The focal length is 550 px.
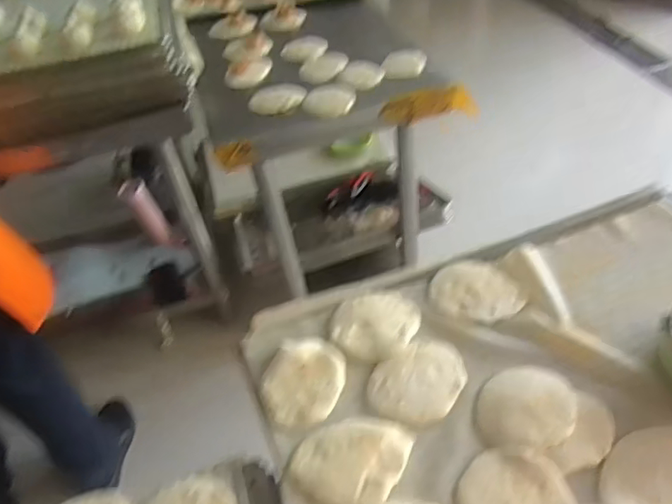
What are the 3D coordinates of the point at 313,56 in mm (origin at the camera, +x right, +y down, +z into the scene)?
(-49, -428, 1195)

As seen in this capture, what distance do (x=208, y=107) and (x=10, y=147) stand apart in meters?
0.379

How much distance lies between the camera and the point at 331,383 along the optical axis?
1.841 ft

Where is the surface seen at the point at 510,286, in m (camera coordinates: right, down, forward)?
(0.202, 0.040, 0.623)

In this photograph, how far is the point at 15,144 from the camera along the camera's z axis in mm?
1032

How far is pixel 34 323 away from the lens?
1002 mm

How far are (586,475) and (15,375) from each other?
1.052 metres

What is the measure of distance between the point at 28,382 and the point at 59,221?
3.222 feet

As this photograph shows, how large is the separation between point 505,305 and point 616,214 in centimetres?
22.5

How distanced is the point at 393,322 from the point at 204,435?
113.8 centimetres

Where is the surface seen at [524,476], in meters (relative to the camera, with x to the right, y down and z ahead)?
(0.167, 0.198, 0.476)

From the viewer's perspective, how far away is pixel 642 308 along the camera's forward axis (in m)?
0.598

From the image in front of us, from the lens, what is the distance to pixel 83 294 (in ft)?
5.171

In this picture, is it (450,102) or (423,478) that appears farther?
(450,102)

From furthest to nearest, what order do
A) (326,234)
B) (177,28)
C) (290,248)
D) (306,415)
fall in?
1. (326,234)
2. (290,248)
3. (177,28)
4. (306,415)

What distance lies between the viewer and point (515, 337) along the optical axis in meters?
0.587

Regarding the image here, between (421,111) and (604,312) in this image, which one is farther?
(421,111)

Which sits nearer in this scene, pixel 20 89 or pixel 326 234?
pixel 20 89

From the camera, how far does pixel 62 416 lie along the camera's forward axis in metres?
1.228

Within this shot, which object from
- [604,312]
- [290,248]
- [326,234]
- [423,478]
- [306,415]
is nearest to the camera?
[423,478]

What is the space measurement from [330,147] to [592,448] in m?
1.400

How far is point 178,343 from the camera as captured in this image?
1605 millimetres

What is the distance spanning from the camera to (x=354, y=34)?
1.188 metres
